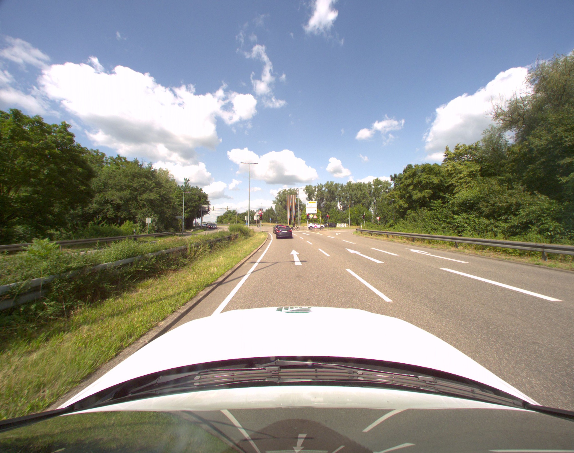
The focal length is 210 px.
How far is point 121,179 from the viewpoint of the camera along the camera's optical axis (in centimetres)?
2833

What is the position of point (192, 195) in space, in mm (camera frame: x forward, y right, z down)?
(50529, -23042, -6829)

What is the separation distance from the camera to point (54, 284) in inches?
126

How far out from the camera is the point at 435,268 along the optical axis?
23.3ft

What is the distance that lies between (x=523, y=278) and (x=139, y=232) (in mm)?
32992

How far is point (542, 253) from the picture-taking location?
27.9 ft

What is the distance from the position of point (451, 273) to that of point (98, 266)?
8712 millimetres

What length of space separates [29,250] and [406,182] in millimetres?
34963

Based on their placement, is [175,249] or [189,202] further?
[189,202]

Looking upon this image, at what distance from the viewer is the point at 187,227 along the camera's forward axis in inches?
2535

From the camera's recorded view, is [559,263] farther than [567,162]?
No

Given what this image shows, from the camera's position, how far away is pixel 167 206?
32.0 metres

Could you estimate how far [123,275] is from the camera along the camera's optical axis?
462 cm

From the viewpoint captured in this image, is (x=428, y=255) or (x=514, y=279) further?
(x=428, y=255)

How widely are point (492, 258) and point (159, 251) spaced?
12.7 meters

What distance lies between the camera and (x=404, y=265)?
25.1 feet

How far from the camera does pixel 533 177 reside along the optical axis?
54.6ft

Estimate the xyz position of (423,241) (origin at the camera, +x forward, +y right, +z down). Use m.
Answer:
(16.03, 9.88, 1.17)

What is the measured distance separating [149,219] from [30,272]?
89.3 feet

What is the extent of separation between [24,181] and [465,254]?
25.4 m

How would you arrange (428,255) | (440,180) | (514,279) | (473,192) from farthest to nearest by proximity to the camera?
1. (440,180)
2. (473,192)
3. (428,255)
4. (514,279)

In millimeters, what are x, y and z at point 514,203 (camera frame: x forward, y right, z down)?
(12869, 13379, -1274)

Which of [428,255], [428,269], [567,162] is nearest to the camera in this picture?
[428,269]
